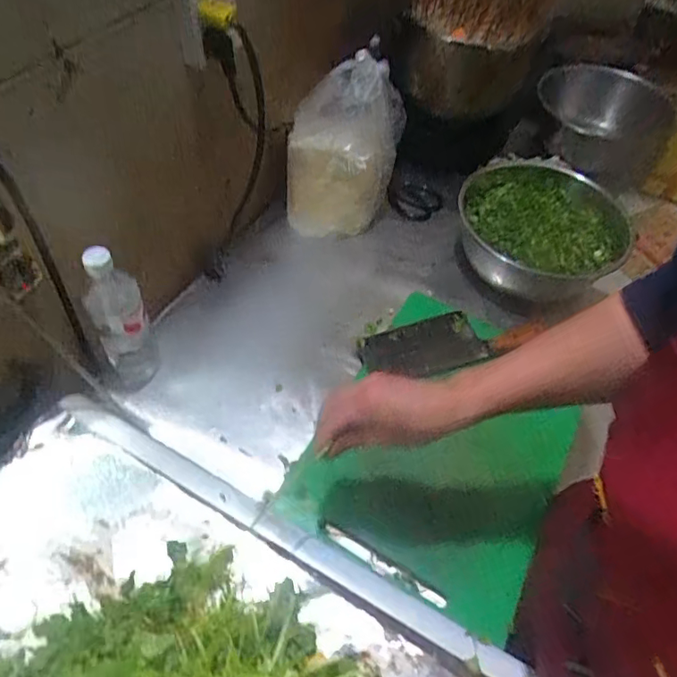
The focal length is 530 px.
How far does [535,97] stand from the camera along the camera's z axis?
3.820ft

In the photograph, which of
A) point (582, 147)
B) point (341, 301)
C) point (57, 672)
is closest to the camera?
point (57, 672)

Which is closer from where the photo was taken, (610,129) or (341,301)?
(341,301)

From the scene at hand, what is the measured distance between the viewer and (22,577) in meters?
0.56

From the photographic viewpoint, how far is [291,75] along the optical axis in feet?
2.88

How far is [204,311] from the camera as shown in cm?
89.5

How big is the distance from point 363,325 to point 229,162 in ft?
1.12

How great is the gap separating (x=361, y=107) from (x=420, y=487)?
58.6 cm

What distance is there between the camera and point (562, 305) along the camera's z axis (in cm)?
89.7

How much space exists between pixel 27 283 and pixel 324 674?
1.643ft

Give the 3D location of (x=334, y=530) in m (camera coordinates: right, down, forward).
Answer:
(-0.005, 0.248, 0.684)

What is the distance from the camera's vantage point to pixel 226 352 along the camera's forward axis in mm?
845

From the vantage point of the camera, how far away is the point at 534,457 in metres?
0.73

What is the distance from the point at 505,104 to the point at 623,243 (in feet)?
1.38

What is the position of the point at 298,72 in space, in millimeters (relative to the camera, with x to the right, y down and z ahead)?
(-68, -454, 910)

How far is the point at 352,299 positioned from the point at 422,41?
452mm

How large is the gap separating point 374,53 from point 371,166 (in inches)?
7.19

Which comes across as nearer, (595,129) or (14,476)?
(14,476)

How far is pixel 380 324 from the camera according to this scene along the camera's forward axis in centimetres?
88.8

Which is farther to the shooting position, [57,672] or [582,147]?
[582,147]

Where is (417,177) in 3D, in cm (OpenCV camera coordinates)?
(15.6, -31.8, 105.0)

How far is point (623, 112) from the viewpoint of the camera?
1160 mm

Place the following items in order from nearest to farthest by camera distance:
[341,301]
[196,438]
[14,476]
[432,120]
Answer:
[14,476] → [196,438] → [341,301] → [432,120]
